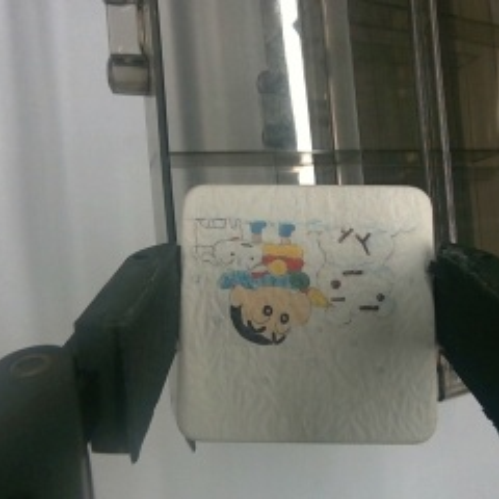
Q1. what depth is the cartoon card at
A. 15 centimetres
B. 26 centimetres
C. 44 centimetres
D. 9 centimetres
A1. D.

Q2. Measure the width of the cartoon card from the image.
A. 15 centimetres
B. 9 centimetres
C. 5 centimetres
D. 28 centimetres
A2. C.

